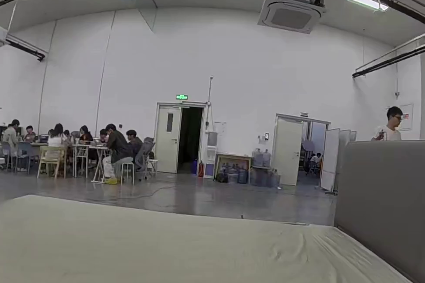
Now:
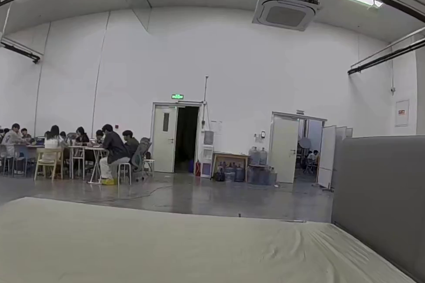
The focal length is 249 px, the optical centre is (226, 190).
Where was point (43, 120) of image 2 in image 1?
[47, 118]
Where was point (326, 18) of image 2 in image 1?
[331, 21]
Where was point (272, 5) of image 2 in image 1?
[277, 7]
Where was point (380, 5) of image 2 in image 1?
[386, 9]
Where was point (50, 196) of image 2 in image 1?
[53, 194]
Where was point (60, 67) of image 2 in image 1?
[65, 66]
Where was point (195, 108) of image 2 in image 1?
[199, 109]
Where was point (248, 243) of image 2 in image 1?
[251, 244]
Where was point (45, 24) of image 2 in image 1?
[50, 23]
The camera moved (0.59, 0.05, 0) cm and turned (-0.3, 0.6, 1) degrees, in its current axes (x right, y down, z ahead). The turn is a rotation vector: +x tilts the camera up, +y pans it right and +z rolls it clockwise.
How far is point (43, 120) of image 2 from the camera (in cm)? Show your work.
Match in image 1: (47, 118)
Lens distortion: too large to triangulate
Depth ≈ 674.5 cm
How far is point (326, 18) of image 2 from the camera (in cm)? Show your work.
Match in image 1: (331, 21)
Lens distortion: too large to triangulate
Depth ≈ 631.7 cm
